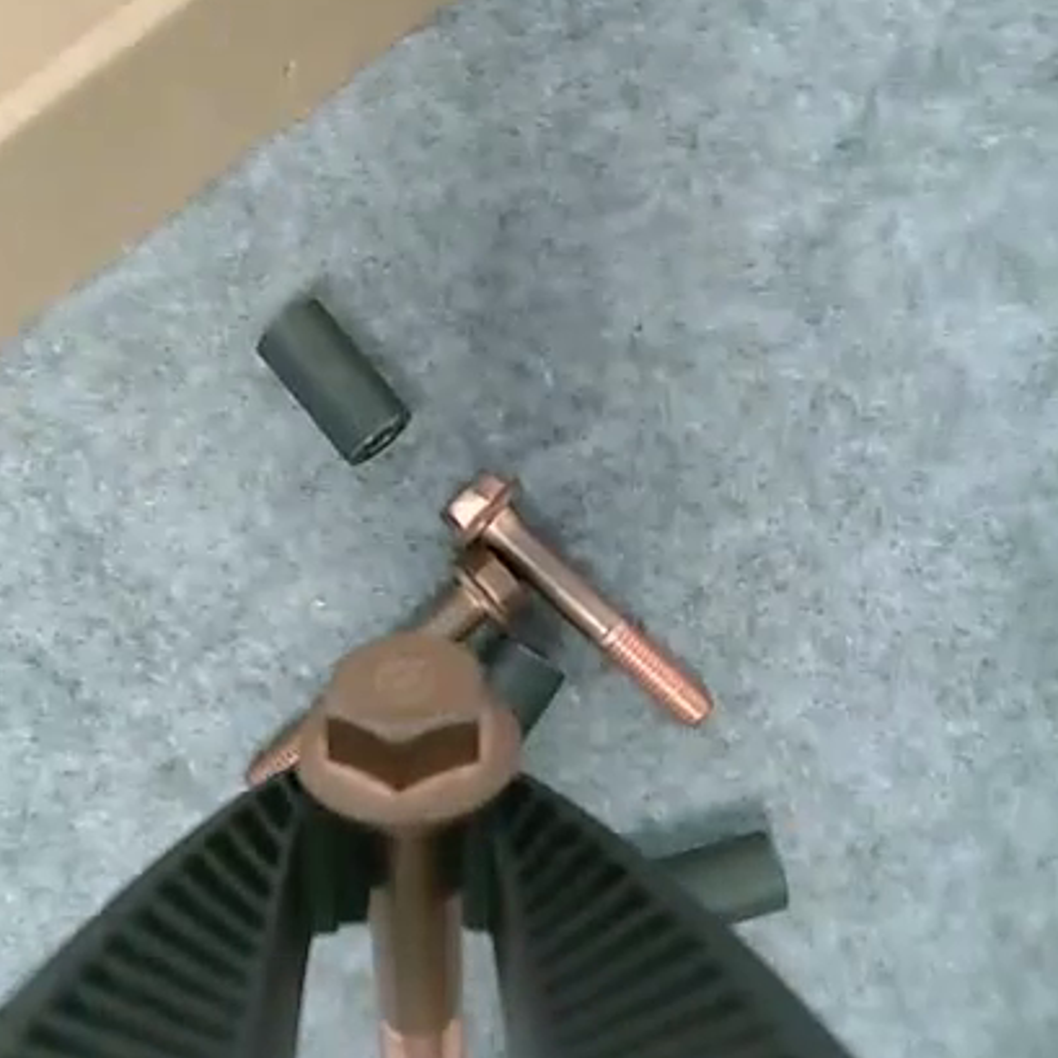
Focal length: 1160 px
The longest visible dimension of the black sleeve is 37 millimetres.
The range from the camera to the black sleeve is 253 millimetres.
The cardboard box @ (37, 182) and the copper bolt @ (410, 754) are 152 millimetres apart.
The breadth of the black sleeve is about 18 millimetres.
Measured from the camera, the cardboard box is 218 millimetres away.
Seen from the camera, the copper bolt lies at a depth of 123 millimetres.
